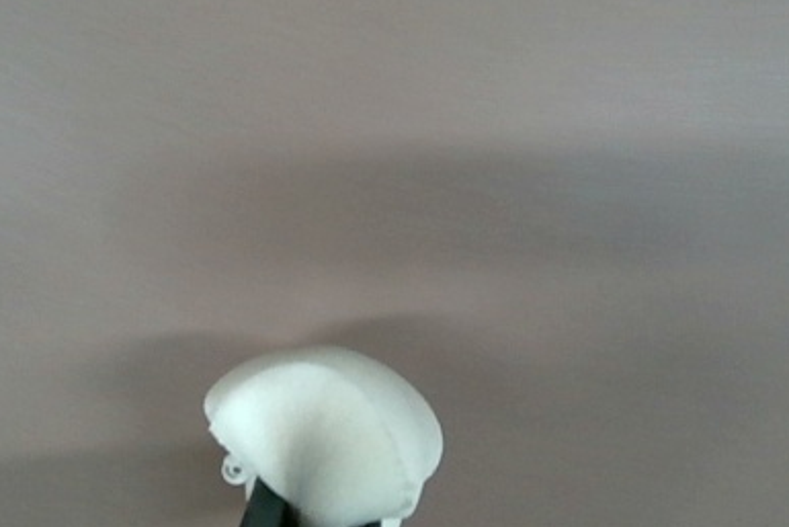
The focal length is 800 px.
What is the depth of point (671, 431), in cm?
21.5
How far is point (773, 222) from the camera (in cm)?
21.4
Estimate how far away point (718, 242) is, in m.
0.212
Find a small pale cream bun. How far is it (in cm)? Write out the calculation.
Position in the image: (324, 439)
Edges: (274, 492), (423, 397)
Span in pixels = √((423 − 274)² + (492 − 397)²) = 177 px
Actual span ≈ 3.5 cm
Distance from the camera = focal length × actual span / span in pixels = 800 × 3.5 / 177 = 15.8 cm
